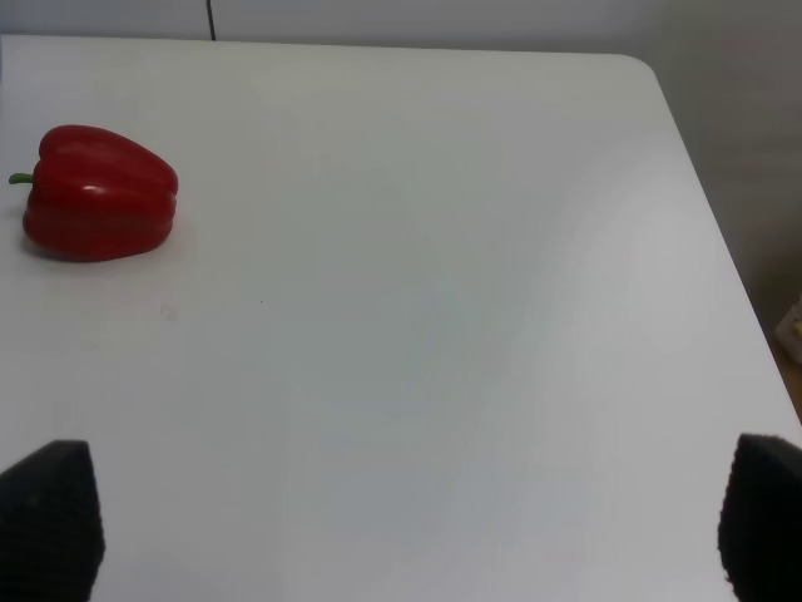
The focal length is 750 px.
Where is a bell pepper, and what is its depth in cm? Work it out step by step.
Pixel: (102, 201)
Endpoints: (84, 259), (100, 130)
Apparent size = sqrt((100 - 84)^2 + (259 - 130)^2) = 130 px
Actual size: about 8.1 cm
Depth = focal length * actual size / apparent size = 750 * 8.1 / 130 = 46.7 cm
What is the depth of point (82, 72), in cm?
62.7
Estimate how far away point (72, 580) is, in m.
0.109
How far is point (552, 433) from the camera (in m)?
0.436
